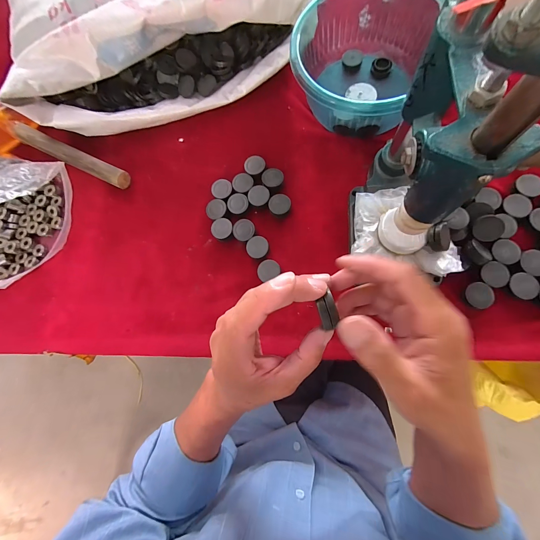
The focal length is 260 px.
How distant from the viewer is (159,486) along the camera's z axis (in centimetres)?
26.8

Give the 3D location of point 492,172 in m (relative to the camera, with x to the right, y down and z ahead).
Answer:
(0.144, -0.063, 0.170)

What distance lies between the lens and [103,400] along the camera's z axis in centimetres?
105.2

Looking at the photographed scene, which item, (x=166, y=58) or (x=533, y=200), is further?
(x=166, y=58)

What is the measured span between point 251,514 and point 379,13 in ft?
2.169

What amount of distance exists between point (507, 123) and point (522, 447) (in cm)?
113.6

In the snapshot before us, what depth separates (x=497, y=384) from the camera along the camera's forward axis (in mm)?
478

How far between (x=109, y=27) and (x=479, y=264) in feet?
1.964

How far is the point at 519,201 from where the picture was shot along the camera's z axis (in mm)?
343

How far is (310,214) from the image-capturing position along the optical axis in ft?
1.303

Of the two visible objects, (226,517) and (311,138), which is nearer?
(226,517)

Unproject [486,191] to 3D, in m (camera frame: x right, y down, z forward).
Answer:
(0.293, -0.106, 0.356)

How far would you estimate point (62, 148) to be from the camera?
442 mm

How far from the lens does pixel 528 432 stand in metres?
0.823

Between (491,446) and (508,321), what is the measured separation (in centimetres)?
85.7

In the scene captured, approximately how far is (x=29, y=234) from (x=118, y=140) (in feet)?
0.722

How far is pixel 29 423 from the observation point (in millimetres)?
1042

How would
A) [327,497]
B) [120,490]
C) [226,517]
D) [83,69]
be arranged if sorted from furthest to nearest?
[83,69]
[327,497]
[120,490]
[226,517]

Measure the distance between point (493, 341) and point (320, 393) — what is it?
0.277 meters

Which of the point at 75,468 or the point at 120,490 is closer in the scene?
the point at 120,490

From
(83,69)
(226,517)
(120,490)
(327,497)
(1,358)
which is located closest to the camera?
(226,517)

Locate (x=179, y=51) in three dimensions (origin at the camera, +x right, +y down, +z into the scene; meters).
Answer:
(-0.146, -0.350, 0.422)

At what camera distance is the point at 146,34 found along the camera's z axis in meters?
0.379
